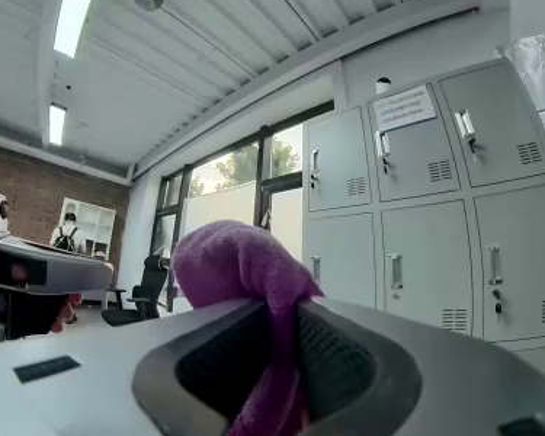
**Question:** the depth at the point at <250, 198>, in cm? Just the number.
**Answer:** 226.4

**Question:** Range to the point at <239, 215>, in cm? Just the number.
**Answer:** 234.0

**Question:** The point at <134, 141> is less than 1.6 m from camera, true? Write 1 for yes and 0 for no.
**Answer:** 0

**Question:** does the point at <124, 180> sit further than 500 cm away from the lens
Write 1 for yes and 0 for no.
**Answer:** 0

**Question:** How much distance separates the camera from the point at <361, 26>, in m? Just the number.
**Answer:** 1.188

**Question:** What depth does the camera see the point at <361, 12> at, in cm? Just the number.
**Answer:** 114.4

